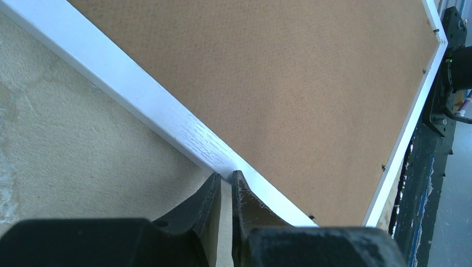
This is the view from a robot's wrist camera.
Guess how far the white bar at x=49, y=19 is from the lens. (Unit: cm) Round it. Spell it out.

eleven centimetres

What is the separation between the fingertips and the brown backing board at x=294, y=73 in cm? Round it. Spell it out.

ten centimetres

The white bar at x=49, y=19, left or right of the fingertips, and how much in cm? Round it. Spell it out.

left: eight centimetres

